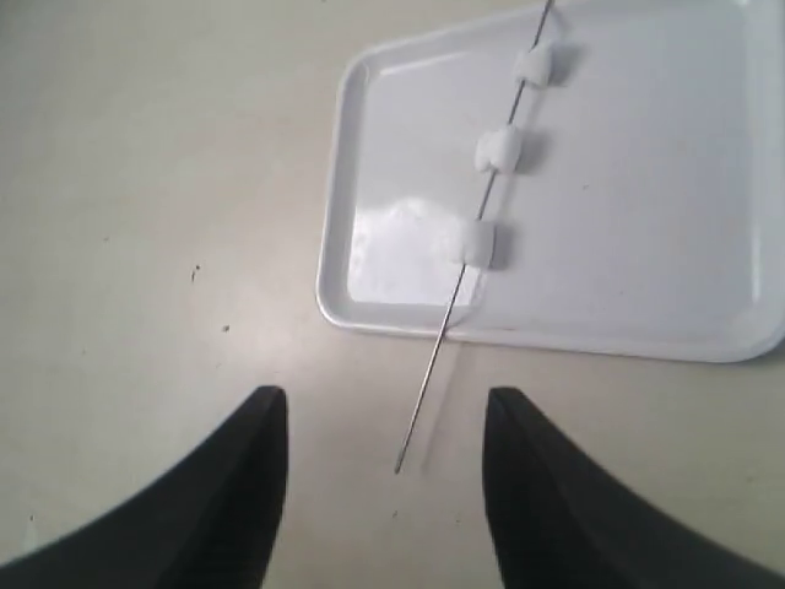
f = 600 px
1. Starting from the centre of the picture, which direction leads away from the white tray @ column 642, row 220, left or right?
left
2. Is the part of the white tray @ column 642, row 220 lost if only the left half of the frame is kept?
yes
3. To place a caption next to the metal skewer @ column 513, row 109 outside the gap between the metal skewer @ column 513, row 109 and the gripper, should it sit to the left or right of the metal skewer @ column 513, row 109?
right
